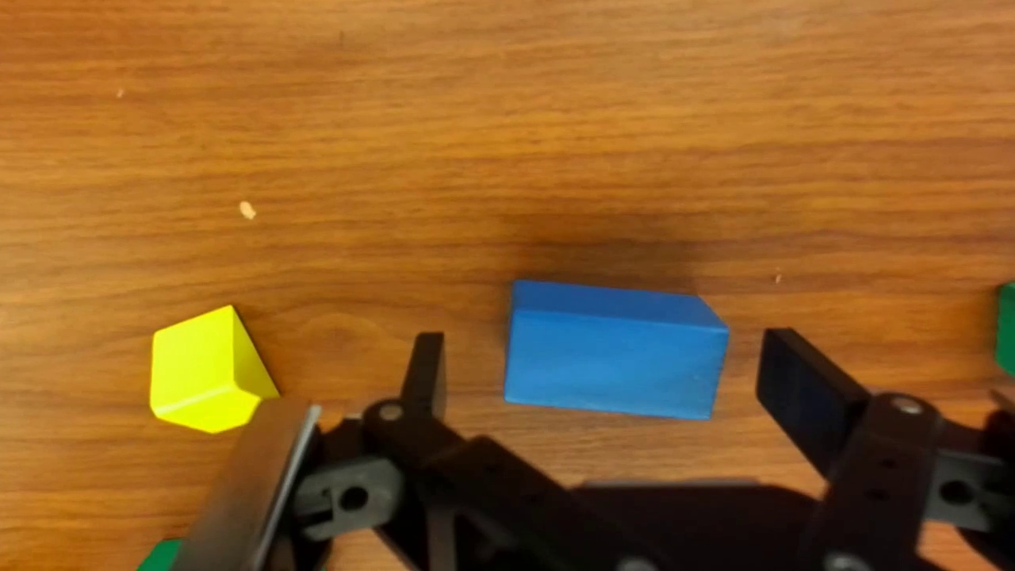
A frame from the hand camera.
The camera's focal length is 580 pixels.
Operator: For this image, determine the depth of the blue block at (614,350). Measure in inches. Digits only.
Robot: 6.4
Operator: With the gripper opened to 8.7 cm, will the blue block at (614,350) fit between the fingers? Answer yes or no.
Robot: yes
